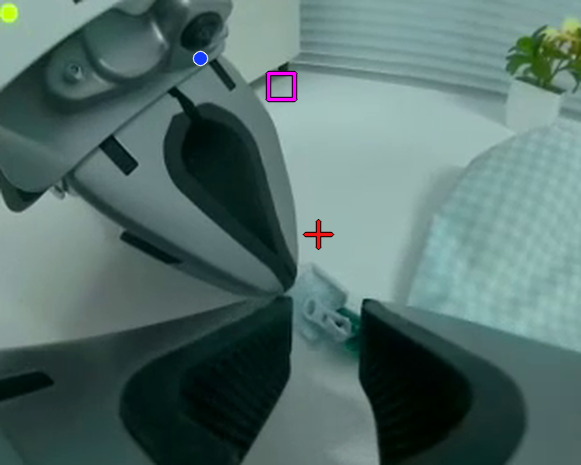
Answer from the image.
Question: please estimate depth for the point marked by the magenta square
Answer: Its depth is about 0.390 m.

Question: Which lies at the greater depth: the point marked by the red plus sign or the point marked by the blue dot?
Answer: It would be the point marked by the red plus sign.

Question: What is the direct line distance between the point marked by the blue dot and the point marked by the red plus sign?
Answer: That's roughly 0.124 m.

